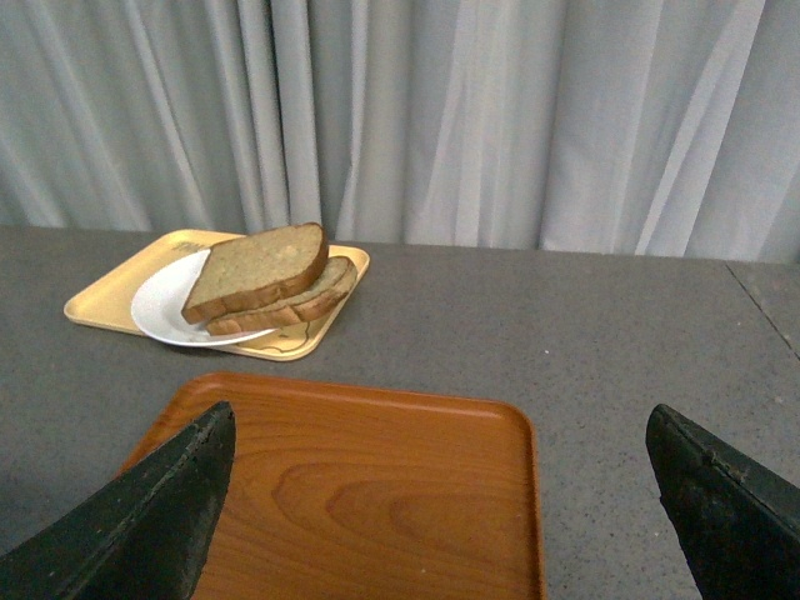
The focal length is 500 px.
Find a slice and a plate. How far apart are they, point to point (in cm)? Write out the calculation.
Slice: pixel (251, 271), depth ≈ 48.7 cm
Plate: pixel (156, 305), depth ≈ 54.9 cm
Difference across the image ≈ 12.9 cm
Depth difference = 54.9 − 48.7 = 6.2 cm
Total distance = √(difference across the image² + depth difference²) = √(12.9² + 6.2²) = 14.3 cm
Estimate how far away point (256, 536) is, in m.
0.335
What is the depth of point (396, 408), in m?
0.436
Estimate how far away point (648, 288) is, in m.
0.597
